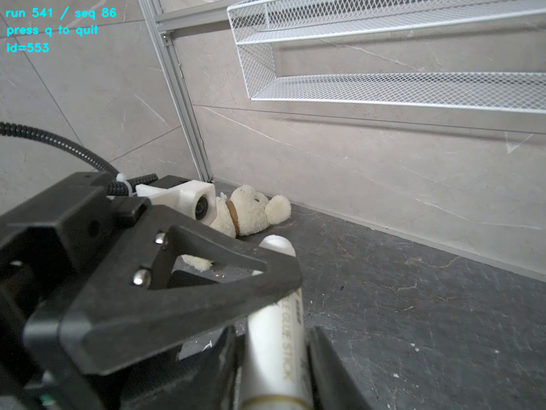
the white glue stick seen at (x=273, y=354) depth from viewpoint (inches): 3.0
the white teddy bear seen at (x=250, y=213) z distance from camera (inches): 20.5
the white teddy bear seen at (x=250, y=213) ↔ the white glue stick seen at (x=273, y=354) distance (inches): 17.6
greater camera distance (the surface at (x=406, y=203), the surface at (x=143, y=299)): surface at (x=406, y=203)
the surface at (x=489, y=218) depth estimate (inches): 16.6
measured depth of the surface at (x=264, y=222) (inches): 21.3
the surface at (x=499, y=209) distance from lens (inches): 16.0
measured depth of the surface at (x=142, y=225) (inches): 4.0
